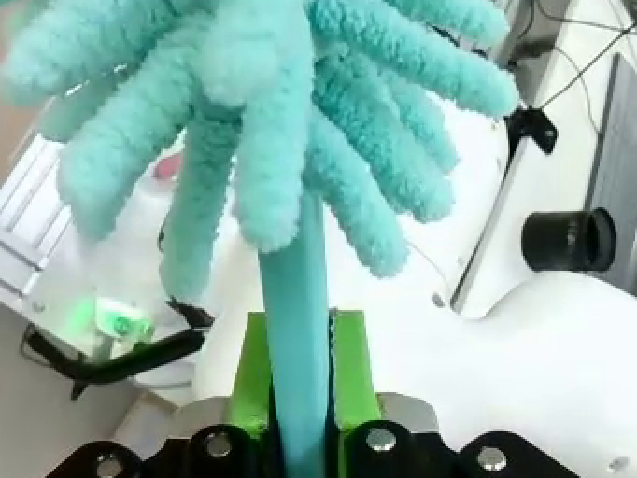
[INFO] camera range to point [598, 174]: 38.0 inches
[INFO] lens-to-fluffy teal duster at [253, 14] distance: 3.0 inches
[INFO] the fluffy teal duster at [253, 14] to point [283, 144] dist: 0.6 inches
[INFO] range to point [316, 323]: 4.6 inches
